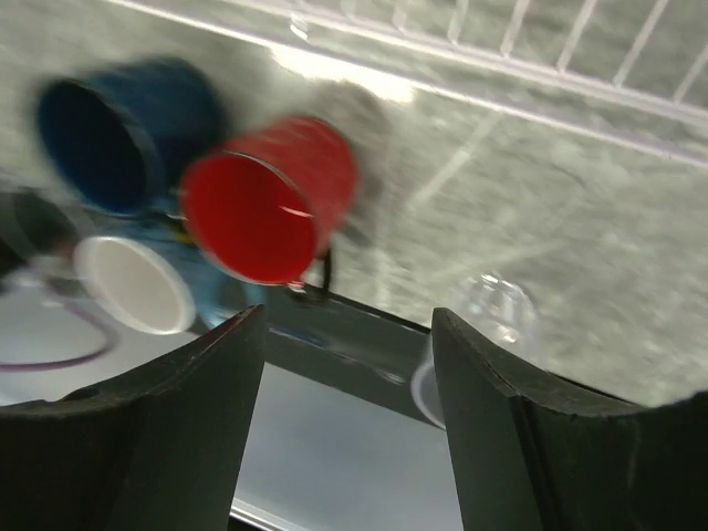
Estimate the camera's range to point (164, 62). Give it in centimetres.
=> 29.6cm
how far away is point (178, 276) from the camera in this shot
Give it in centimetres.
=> 27.6cm
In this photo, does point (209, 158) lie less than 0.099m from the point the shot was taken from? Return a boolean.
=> False
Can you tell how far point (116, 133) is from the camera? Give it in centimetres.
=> 30.8cm
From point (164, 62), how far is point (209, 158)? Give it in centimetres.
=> 11.4cm
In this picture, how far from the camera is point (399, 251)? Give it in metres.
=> 0.339m
